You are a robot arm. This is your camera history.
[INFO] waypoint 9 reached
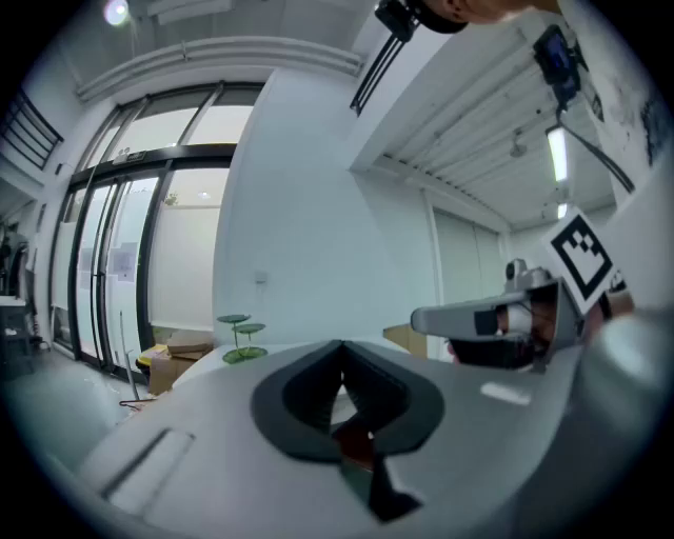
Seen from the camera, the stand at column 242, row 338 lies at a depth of 1.01 meters.
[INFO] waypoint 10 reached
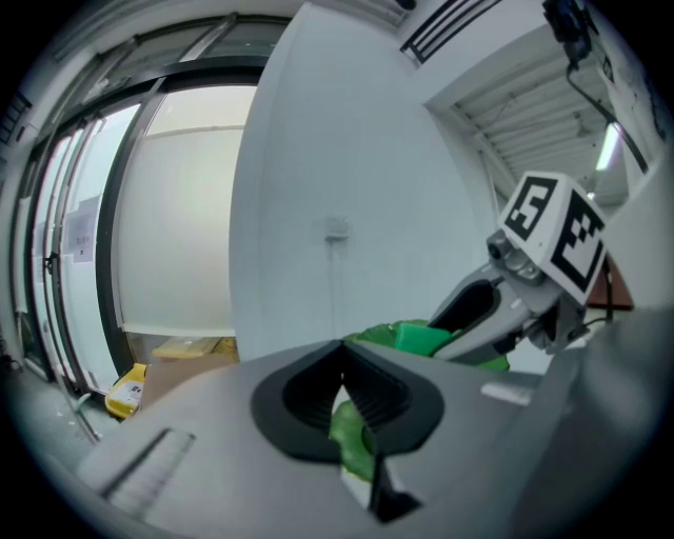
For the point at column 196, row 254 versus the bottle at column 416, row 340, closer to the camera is the bottle at column 416, row 340.
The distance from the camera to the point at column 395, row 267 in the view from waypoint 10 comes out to 0.69 meters.
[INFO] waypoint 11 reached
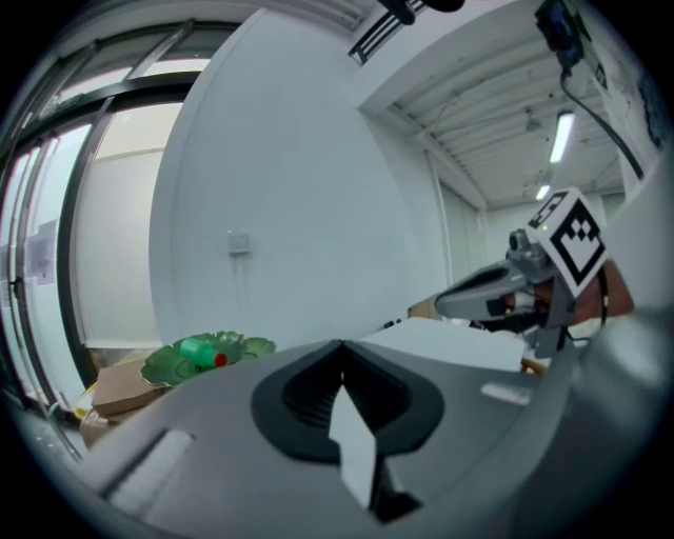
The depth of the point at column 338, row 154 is 0.88 meters.
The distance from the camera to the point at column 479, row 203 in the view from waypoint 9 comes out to 2.51 meters.
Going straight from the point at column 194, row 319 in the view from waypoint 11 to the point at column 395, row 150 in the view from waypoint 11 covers 1.82 meters.
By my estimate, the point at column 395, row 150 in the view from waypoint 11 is 1.23 meters from the camera.
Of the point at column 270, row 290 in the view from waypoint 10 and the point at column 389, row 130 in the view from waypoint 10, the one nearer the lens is the point at column 270, row 290 in the view from waypoint 10.
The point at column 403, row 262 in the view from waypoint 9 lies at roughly 1.64 meters from the camera.
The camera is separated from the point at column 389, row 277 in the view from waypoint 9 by 1.54 meters.
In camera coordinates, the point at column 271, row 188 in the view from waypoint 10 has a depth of 0.50 meters.
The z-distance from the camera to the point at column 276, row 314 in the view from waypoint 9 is 1.14 meters.
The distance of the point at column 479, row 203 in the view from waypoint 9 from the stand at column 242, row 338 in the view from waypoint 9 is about 4.30 meters.
